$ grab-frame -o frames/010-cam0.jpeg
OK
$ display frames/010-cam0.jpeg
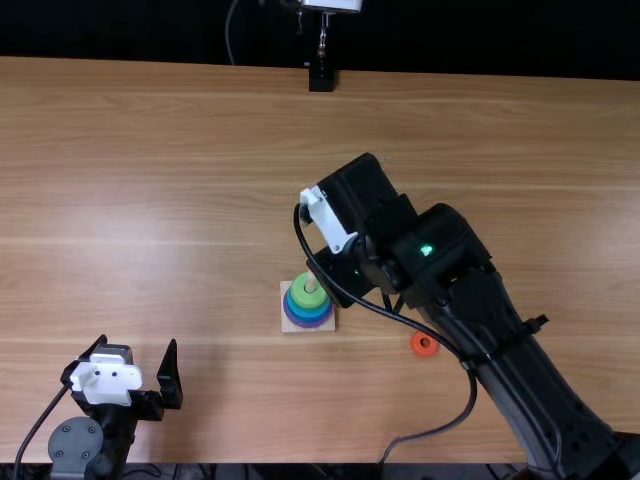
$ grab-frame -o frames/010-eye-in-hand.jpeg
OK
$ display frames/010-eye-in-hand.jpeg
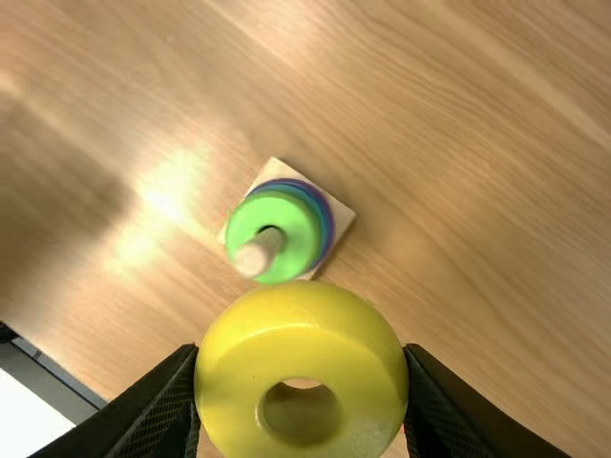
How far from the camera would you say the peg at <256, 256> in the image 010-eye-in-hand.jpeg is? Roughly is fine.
around 137 mm
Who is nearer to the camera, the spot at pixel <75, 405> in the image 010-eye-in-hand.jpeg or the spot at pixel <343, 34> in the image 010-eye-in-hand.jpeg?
the spot at pixel <343, 34> in the image 010-eye-in-hand.jpeg
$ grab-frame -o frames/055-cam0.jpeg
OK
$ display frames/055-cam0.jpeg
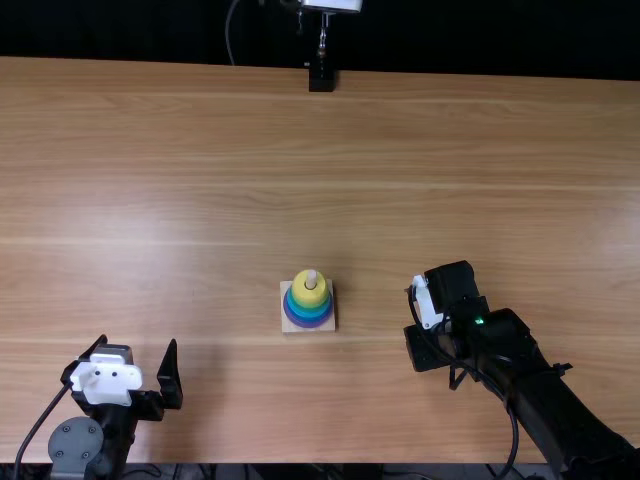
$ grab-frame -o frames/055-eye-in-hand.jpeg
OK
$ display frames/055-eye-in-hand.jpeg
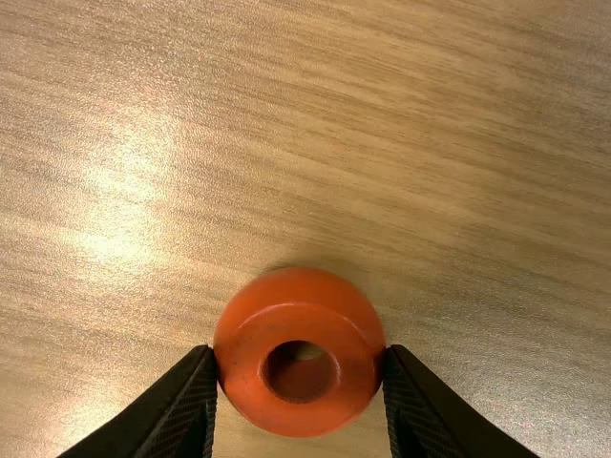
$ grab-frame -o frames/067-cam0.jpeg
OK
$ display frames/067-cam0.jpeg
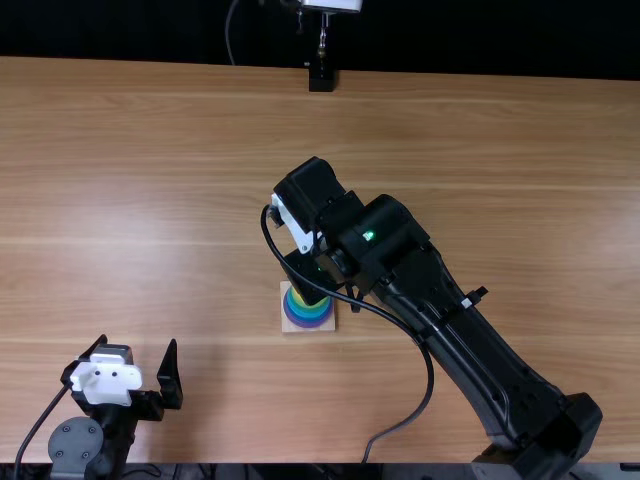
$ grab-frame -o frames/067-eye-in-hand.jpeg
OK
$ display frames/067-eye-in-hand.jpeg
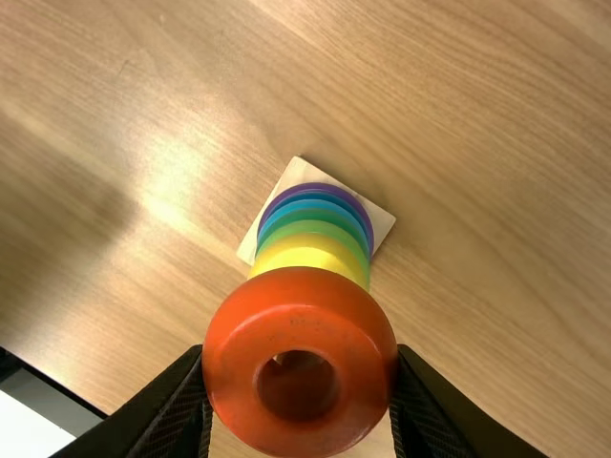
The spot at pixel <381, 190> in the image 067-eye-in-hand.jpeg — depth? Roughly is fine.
around 272 mm
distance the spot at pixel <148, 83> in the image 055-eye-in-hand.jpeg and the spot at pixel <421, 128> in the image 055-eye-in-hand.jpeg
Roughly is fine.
around 68 mm
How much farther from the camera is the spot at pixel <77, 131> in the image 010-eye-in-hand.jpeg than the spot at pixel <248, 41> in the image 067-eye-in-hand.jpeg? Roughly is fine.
65 mm
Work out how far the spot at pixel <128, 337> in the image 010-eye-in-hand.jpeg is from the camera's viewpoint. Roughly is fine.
around 337 mm
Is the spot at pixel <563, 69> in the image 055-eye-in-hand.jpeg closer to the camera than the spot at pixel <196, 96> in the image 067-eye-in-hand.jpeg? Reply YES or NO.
YES
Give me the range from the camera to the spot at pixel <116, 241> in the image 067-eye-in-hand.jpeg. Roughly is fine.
around 289 mm
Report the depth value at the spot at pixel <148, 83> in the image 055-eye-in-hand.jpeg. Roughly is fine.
around 91 mm
